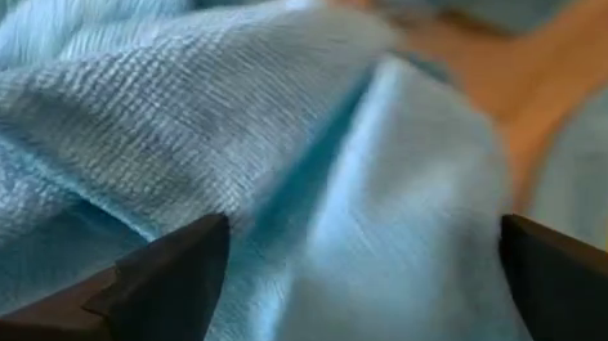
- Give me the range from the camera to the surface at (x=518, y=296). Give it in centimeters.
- 9.4 centimeters.
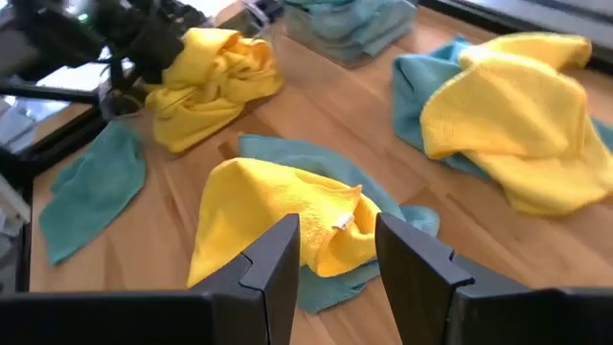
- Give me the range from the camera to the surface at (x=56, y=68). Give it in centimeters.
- 33.3 centimeters.
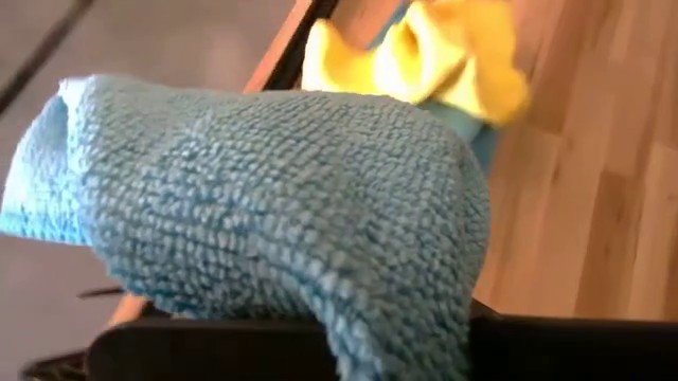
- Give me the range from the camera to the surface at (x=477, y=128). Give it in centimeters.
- 29.7 centimeters.
